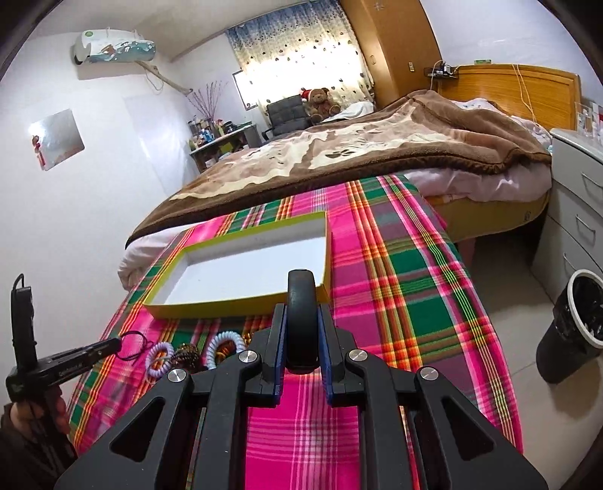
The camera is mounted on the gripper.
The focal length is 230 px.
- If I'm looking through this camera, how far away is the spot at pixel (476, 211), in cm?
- 52.3 cm
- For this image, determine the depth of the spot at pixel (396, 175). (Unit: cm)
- 41.8 cm
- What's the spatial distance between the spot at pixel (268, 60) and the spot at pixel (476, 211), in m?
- 2.668 m
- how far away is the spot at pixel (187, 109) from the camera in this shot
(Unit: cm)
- 224.5 cm
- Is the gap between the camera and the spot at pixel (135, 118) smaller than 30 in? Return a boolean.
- false
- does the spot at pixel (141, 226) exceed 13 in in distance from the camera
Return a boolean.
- true
